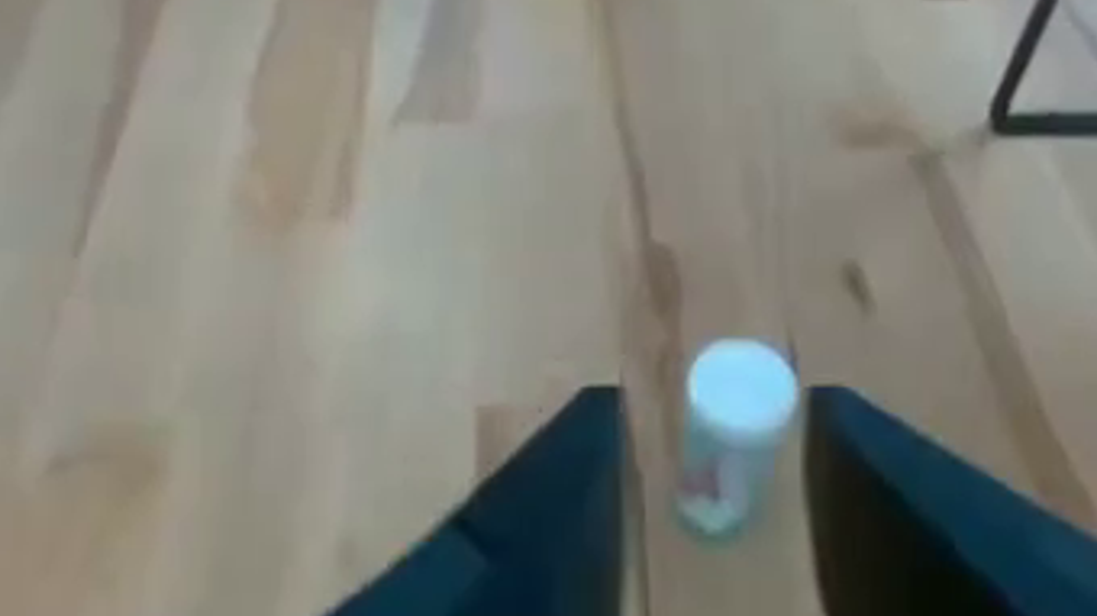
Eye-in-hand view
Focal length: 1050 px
Checking: how far is the bottle near (743, 385) from my camera right now? 25.5 cm
Teleop here, how wide is the bottle near (743, 385) so I can set the jaws? 2.4 cm
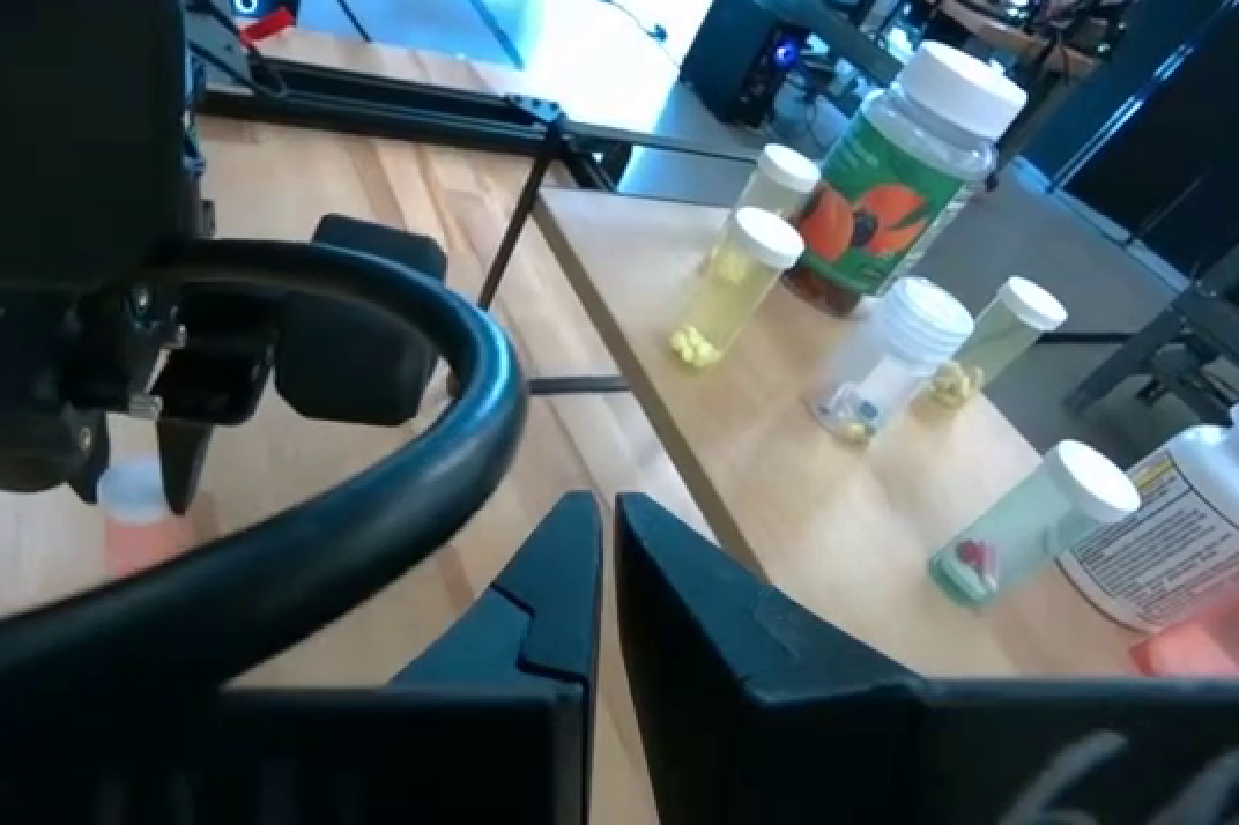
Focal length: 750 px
Checking: how far is the label near (1159, 562) from my camera right now? 25.8 cm
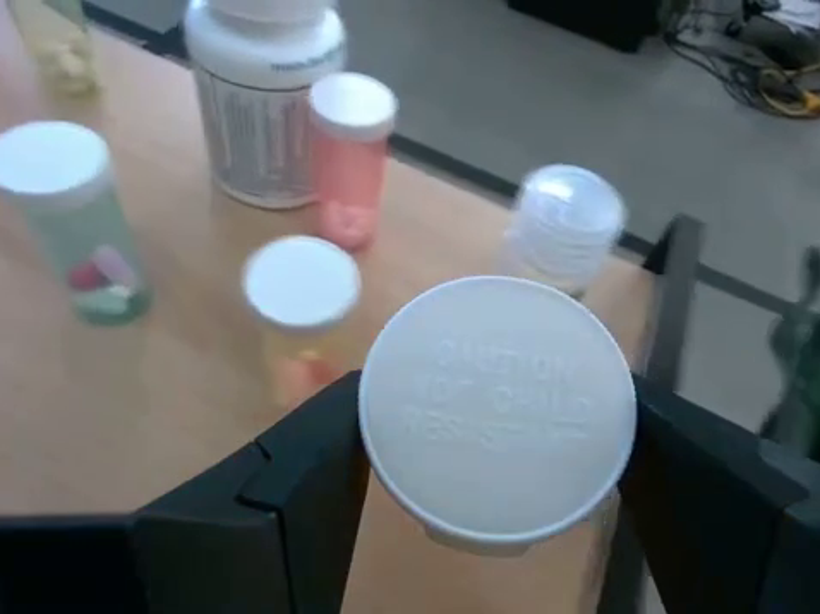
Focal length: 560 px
Checking: how far is the label near (256, 117) from my camera right now? 18.2 cm
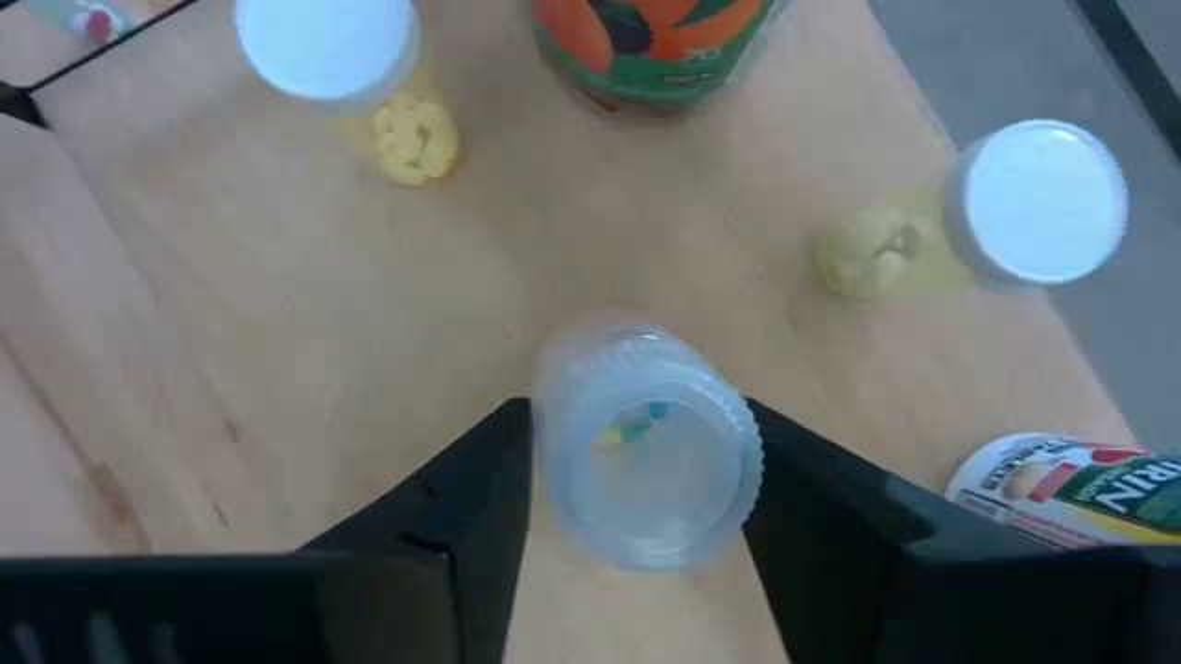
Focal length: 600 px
Checking: how far is the bottle near (1019, 224) from my camera right now? 9.4 cm
